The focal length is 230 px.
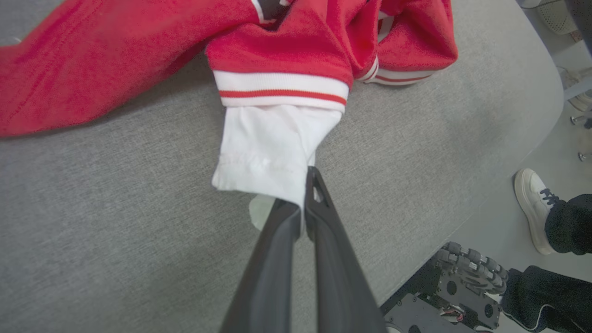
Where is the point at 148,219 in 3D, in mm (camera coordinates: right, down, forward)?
(-84, 35, 129)

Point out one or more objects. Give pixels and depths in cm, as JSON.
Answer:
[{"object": "garment", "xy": [296, 46], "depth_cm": 12.3}]

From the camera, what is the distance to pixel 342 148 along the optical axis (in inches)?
7.00

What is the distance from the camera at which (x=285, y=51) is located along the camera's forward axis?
0.408 feet

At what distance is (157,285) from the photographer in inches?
4.93

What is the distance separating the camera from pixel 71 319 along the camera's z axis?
0.110m

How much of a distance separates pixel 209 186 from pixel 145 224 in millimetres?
40

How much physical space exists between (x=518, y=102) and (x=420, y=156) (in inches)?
8.16

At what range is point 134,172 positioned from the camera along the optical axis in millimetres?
130

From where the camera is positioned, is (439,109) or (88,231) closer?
(88,231)

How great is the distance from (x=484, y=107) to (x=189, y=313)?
34.4cm

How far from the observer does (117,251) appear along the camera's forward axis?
0.121 m

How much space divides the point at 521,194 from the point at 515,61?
68.3 centimetres

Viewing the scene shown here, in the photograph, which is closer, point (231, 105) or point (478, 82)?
point (231, 105)

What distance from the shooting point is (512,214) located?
28.40 inches

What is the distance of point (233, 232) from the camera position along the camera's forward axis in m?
0.142

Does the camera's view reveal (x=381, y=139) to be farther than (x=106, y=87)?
Yes

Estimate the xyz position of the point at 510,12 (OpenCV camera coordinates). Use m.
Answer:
(0.345, -0.235, 0.339)
